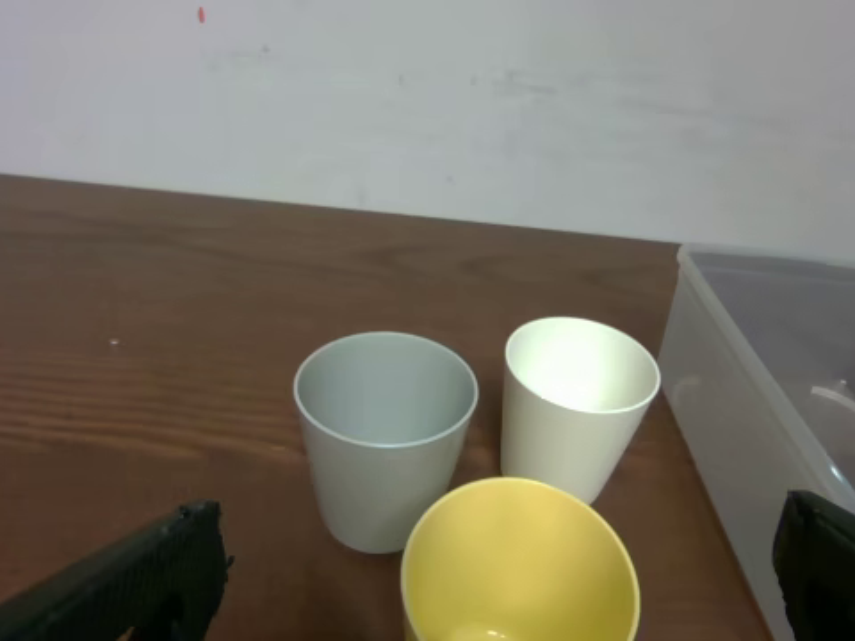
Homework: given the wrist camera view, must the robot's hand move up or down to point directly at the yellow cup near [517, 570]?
down
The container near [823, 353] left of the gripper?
no
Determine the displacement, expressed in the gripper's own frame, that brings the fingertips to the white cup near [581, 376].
5.1 cm to the right, then 9.7 cm down, then 20.5 cm forward
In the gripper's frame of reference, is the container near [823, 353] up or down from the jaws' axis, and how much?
13.3 cm down
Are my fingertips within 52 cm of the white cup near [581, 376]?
yes
